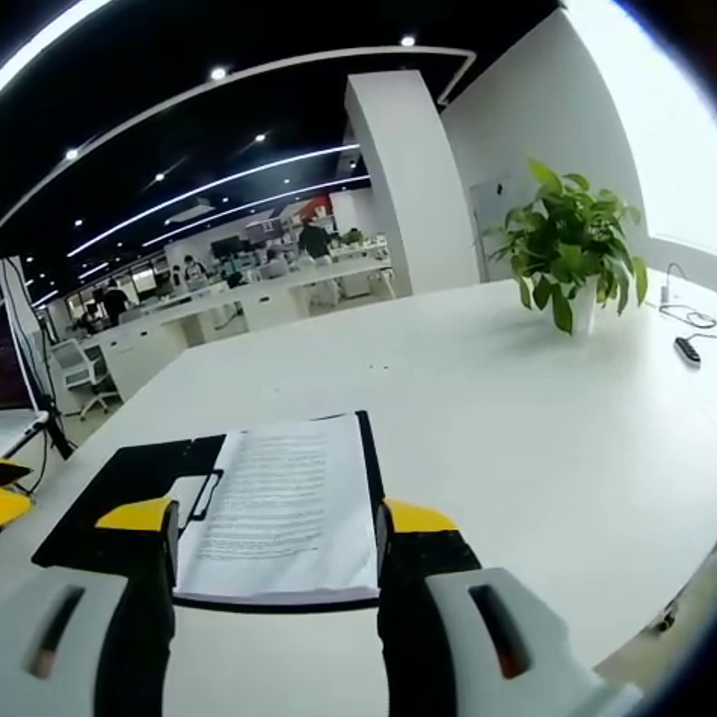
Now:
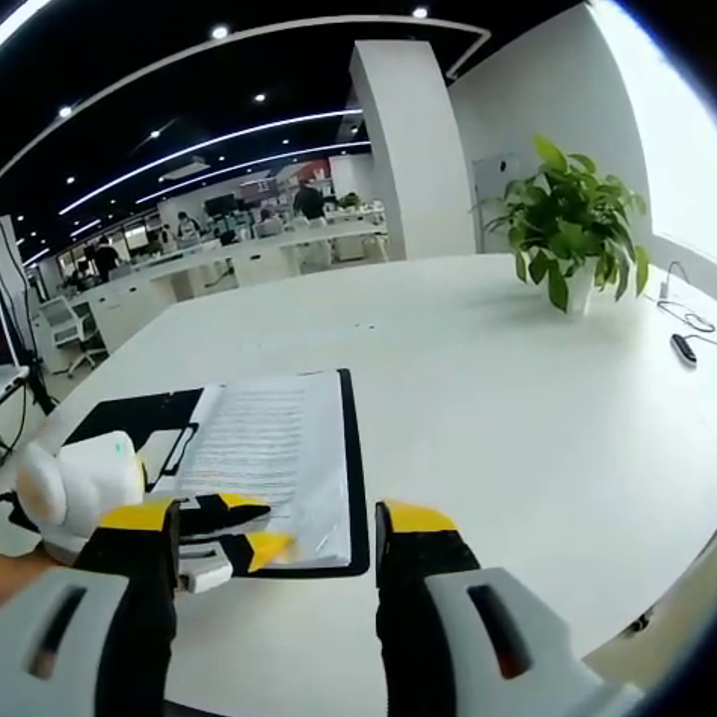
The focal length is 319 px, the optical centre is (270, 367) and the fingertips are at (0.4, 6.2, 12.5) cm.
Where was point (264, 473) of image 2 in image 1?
[292, 514]
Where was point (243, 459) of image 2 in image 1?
[270, 502]
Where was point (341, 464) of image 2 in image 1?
[366, 502]
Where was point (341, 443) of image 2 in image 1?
[364, 482]
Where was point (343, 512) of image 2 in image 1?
[370, 548]
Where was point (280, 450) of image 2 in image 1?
[305, 492]
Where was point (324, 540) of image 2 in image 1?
[352, 574]
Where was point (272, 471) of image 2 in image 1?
[299, 512]
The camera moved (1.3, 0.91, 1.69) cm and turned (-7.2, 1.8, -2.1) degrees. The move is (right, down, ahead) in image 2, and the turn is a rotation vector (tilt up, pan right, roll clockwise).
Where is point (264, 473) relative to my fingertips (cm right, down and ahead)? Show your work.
Match in image 1: (292, 514)
Lens distortion: small
With the camera's turn undone = (292, 514) rotated by (7.2, -1.8, 2.1) degrees = (277, 468)
Parallax in x = 277 - 264 = 13 px
Pixels from centre = 277 - 270 = 7 px
Depth = (focal length * move right - pixels from centre * move ahead) / parallax = (319 * 1.3 - 7 * 1.69) / 13 = (414.7 - 11.83) / 13 = 402.87 / 13 = 31.0 cm
Right of the camera ≈ -0.6 cm
Down from the camera ≈ 10.6 cm
Offset = (right, down, depth) - fingertips = (-0.6, 10.6, 31.0) - (0.4, 6.2, 12.5) = (-1.0, 4.4, 18.5) cm
Would the fingertips close on that exact spot? no
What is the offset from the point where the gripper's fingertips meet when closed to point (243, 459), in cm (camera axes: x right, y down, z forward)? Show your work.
Match in image 1: (270, 502)
Lens distortion: small
With the camera's turn undone = (270, 502) rotated by (7.2, -1.8, 2.1) degrees = (256, 457)
Parallax in x = 256 - 243 = 13 px
Pixels from centre = 256 - 270 = -14 px
Depth = (focal length * move right - pixels from centre * move ahead) / parallax = (319 * 1.3 - (-14) * 1.69) / 13 = (414.7 - (-23.66)) / 13 = 438.36 / 13 = 33.7 cm
Right of the camera ≈ -2.9 cm
Down from the camera ≈ 10.0 cm
Offset = (right, down, depth) - fingertips = (-2.9, 10.0, 33.7) - (0.4, 6.2, 12.5) = (-3.3, 3.8, 21.2) cm
Would the fingertips close on that exact spot? no
